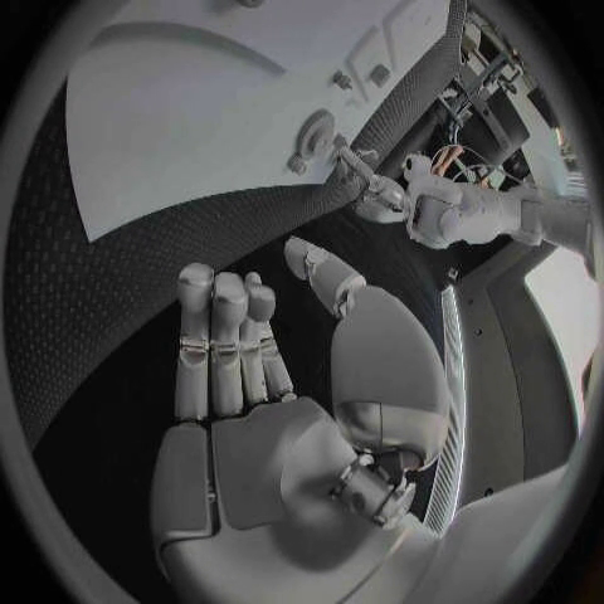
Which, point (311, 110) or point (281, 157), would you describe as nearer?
point (311, 110)

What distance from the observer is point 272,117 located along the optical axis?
0.383 feet

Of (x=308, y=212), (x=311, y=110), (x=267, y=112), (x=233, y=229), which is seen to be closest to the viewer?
(x=267, y=112)

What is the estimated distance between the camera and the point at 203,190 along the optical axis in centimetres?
12.5

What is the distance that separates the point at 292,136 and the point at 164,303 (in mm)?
225

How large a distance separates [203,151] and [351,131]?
241 millimetres

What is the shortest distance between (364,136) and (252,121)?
0.290m

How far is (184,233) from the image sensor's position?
0.484 ft

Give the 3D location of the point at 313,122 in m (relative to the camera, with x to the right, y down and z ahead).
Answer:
(0.018, -0.154, 0.145)

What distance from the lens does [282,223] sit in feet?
1.027

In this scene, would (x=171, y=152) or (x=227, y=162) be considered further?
(x=227, y=162)

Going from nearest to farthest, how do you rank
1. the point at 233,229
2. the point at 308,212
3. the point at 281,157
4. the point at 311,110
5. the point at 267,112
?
the point at 267,112 < the point at 311,110 < the point at 281,157 < the point at 233,229 < the point at 308,212

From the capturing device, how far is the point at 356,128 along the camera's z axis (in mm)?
223

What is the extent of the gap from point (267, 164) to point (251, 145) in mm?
37

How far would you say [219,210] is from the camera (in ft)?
0.551

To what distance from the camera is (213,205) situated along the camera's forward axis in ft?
0.508

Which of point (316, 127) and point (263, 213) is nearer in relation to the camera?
point (316, 127)

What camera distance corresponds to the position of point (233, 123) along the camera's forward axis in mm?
98

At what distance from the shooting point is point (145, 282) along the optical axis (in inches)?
5.40

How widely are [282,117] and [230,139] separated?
0.054 meters

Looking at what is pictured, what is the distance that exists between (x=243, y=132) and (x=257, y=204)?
0.339ft

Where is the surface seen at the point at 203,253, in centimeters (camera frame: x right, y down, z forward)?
(-11.8, -4.8, 19.3)

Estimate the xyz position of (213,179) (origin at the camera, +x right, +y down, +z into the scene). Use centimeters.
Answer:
(-7.3, -8.6, 12.4)
